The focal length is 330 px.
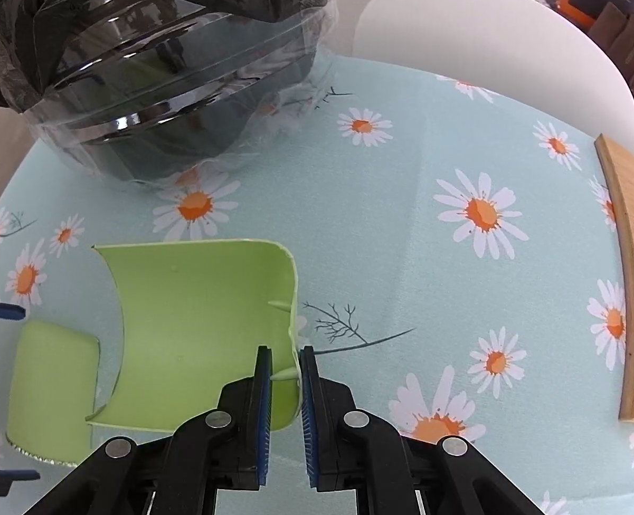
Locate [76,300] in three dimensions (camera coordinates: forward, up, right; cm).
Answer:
(17.2, -2.7, -15.9)

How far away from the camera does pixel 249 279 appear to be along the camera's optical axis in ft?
0.409

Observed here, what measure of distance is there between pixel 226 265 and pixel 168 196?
110 millimetres

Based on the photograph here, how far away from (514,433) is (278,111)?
23.7cm

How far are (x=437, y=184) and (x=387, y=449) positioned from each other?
17.2cm

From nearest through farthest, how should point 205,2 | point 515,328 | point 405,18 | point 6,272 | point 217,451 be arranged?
point 217,451 < point 205,2 < point 515,328 < point 6,272 < point 405,18

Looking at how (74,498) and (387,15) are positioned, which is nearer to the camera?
(74,498)

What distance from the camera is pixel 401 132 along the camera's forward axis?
216 millimetres

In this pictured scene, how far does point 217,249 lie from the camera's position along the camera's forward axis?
12.1 centimetres

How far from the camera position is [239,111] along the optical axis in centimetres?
16.6

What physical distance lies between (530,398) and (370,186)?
15.8 cm

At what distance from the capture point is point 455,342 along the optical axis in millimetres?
155

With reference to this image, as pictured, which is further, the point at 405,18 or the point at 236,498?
the point at 405,18

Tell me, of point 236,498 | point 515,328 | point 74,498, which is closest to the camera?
point 74,498

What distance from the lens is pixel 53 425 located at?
11.5 cm

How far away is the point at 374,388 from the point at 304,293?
0.198ft

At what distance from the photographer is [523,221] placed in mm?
184

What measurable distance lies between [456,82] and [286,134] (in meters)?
0.168

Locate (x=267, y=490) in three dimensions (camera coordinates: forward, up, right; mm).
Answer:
(127, -113, -21)

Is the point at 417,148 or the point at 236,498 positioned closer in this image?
the point at 236,498

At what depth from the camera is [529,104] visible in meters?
0.299

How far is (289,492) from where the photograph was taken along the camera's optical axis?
0.127 metres

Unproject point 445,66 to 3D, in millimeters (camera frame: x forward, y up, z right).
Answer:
(316, 226, 158)
